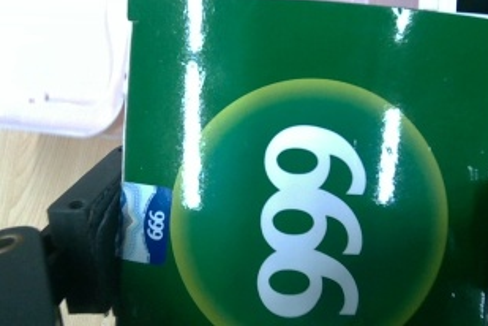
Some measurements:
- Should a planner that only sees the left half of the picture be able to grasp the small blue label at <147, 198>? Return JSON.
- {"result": "yes"}
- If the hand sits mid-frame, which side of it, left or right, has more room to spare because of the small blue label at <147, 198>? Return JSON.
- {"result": "right"}
